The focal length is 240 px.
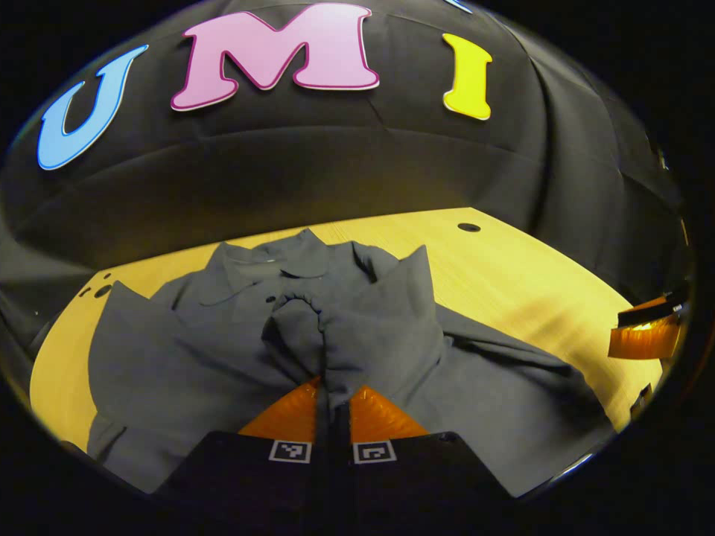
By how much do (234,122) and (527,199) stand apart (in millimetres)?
869

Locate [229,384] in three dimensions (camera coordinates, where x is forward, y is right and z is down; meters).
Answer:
(0.163, -0.110, 0.116)

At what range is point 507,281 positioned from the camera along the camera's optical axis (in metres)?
0.329

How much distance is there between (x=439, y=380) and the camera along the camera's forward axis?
0.177m

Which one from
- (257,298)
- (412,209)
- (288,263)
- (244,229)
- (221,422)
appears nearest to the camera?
(221,422)

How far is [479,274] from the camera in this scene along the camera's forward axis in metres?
0.346

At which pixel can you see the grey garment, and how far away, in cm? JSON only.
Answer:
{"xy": [216, 342], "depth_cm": 20.3}

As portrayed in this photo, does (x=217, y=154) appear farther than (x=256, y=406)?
Yes

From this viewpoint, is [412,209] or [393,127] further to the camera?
[412,209]

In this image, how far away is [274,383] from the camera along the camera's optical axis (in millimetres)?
169

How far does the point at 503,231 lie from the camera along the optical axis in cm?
49.4

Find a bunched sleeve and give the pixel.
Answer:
[335, 327]

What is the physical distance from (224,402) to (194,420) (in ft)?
0.117

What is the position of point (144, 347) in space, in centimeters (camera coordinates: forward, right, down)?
(16.5, -22.7, 9.6)

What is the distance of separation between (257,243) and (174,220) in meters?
0.193

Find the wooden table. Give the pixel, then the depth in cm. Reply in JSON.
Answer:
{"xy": [529, 284], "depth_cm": 32.0}

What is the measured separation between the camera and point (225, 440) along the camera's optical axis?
55mm

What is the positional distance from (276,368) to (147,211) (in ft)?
1.460

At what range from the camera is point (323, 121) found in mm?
344

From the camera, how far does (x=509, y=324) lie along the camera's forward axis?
25.3 centimetres
